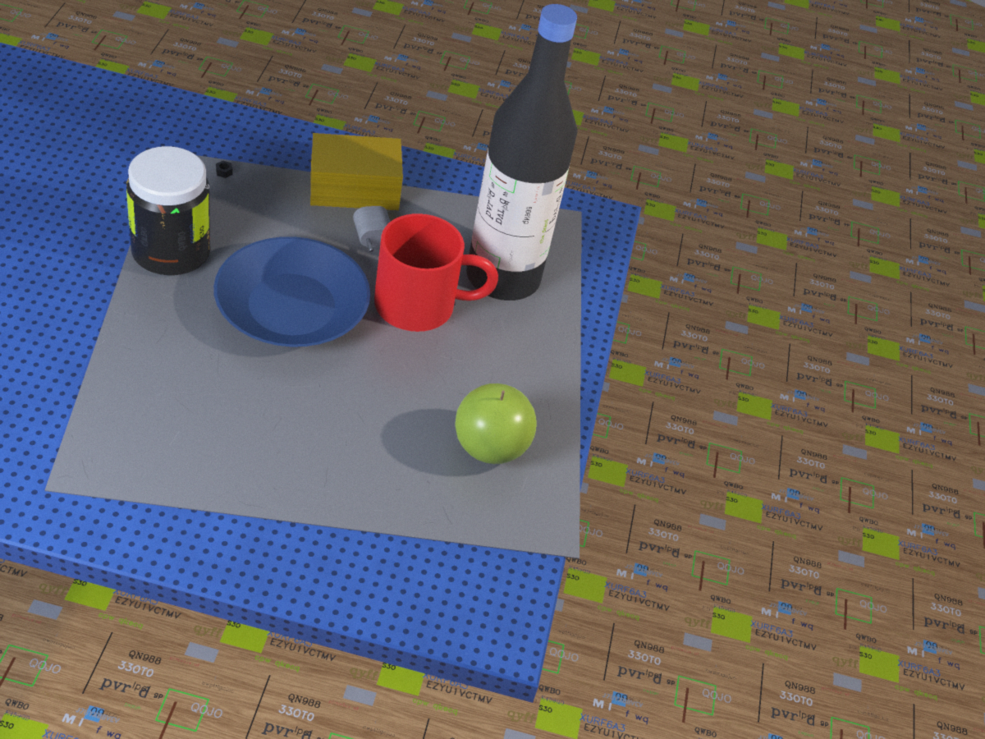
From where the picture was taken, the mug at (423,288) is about 4.0 ft away.
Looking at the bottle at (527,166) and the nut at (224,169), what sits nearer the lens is the bottle.
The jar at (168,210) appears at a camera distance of 3.9 ft.
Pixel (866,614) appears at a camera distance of 6.6 ft.
